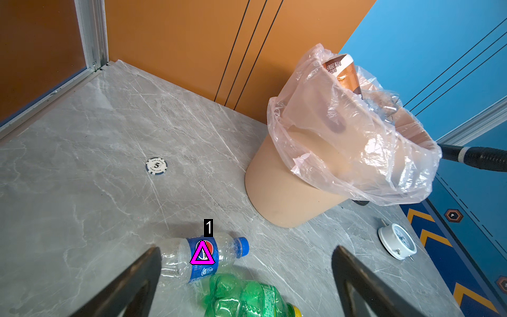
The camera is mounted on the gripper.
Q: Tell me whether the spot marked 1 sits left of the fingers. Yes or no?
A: yes
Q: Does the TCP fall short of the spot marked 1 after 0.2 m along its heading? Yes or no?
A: no
